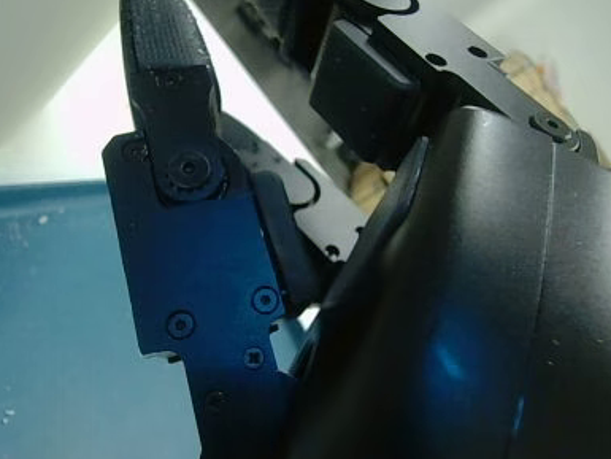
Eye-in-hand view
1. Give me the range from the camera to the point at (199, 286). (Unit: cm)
It's 7.5 cm away.
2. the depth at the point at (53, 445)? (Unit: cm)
Close to 15.2 cm.
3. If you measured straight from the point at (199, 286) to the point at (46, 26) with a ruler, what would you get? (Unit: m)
About 0.127 m apart.
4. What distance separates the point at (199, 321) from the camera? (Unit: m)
Somewhere near 0.074 m.
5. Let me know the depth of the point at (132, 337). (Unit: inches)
7.9 in, roughly.
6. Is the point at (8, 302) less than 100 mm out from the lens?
no
